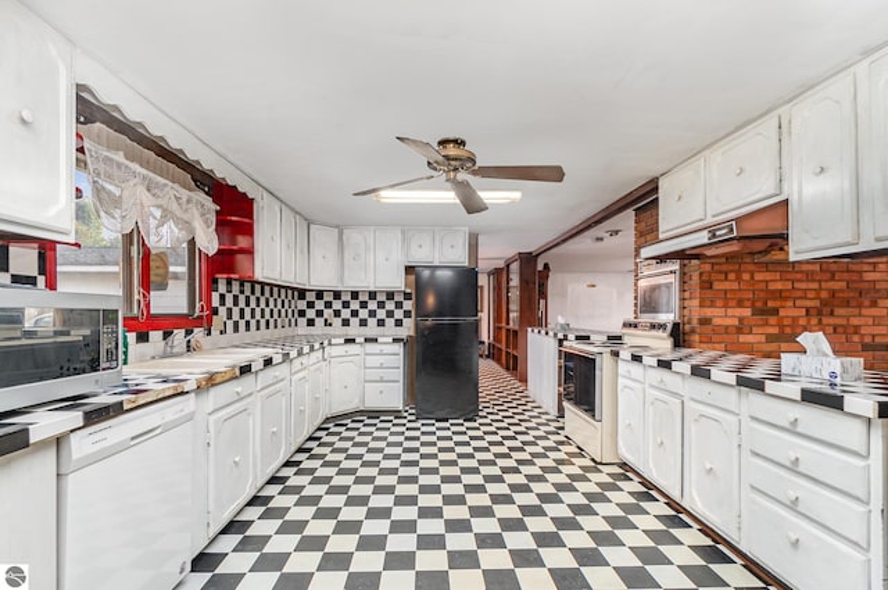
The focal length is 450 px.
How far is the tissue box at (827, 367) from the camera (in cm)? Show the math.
Edge pixels: (780, 364), (863, 371)
Physical size ≈ 35.8 cm
Size in pixels = √((863 − 780)² + (371 − 364)²) = 83 px
Distance = focal length × physical size / size in pixels = 450 × 35.8 / 83 = 194.1 cm
